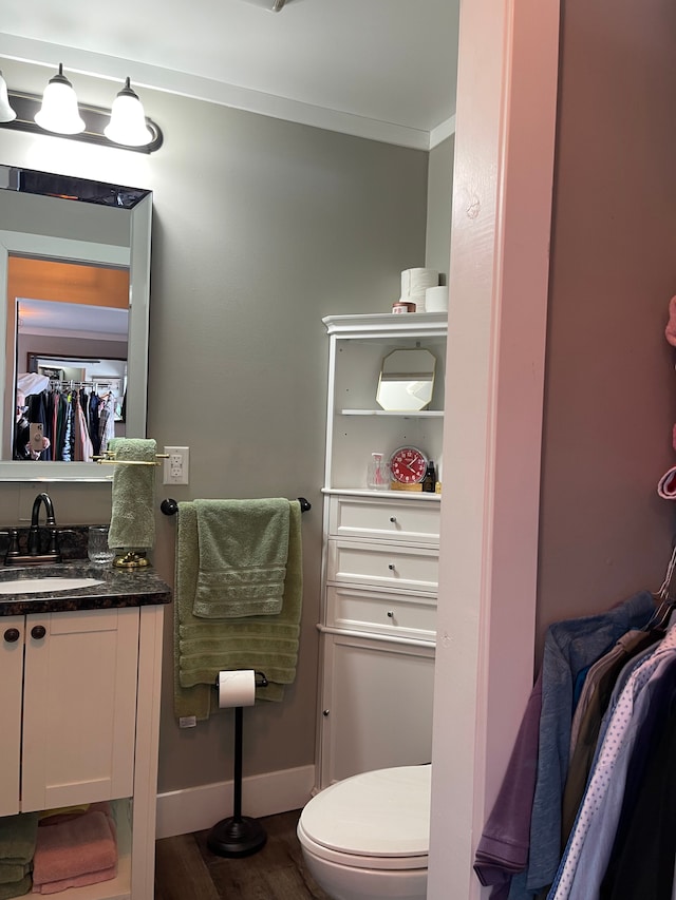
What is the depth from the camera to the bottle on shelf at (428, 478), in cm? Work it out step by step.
Edge pixels: (431, 460), (427, 492)
Actual span across the view ≈ 11.8 cm
Apparent span = √((431 - 427)² + (492 - 460)²) = 32 px
Focal length ≈ 710 px
Distance = focal length · actual span / apparent span = 710 · 11.8 / 32 = 261.8 cm
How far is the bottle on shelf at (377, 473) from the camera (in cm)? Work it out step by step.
Edge pixels: (378, 453), (378, 490)
Actual span across the view ≈ 13.7 cm
Apparent span = 490 - 453 = 37 px
Distance = focal length · actual span / apparent span = 710 · 13.7 / 37 = 262.9 cm
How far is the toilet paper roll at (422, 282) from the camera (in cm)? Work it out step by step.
Edge pixels: (400, 283), (438, 283)
Actual span across the view ≈ 13.8 cm
Apparent span = 438 - 400 = 38 px
Distance = focal length · actual span / apparent span = 710 · 13.8 / 38 = 257.8 cm
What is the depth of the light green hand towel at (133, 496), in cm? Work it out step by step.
Edge pixels: (132, 438), (132, 551)
Actual span across the view ≈ 34.5 cm
Apparent span = 551 - 438 = 113 px
Distance = focal length · actual span / apparent span = 710 · 34.5 / 113 = 216.8 cm
